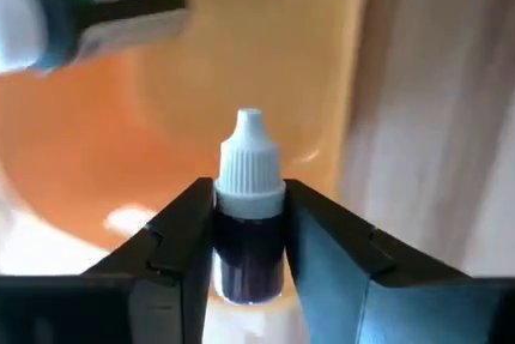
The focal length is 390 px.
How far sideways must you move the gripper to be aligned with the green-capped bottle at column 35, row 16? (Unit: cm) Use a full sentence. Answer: The TCP must translate sideways to align with the green-capped bottle at column 35, row 16, by 6.4 cm left.
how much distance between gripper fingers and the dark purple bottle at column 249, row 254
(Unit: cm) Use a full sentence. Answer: Measured from the fingertips, the dark purple bottle at column 249, row 254 is 2.0 cm away.
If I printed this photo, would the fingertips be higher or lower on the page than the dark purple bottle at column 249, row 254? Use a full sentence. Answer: The fingertips are higher in the photo.
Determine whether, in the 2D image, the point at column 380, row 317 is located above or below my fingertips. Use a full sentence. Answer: The point at column 380, row 317 appears below the fingertips in the 2D image.
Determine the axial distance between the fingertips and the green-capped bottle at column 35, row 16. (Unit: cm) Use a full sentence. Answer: Along the tool axis, the green-capped bottle at column 35, row 16 sits beyond the tool tip by 2.3 cm.
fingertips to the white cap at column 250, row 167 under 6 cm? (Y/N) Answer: Y
